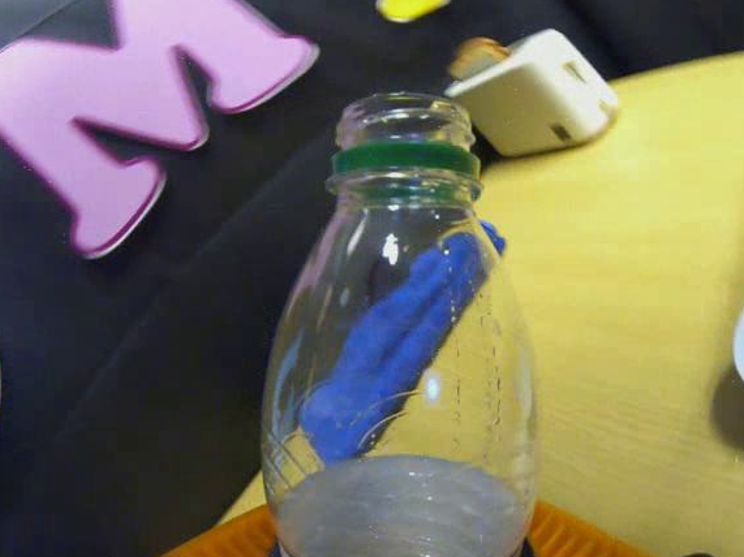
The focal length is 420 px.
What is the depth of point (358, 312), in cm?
7.9
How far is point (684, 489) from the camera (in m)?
0.12
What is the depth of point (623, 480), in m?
0.15
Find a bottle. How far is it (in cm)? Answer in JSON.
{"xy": [396, 407], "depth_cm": 7.5}
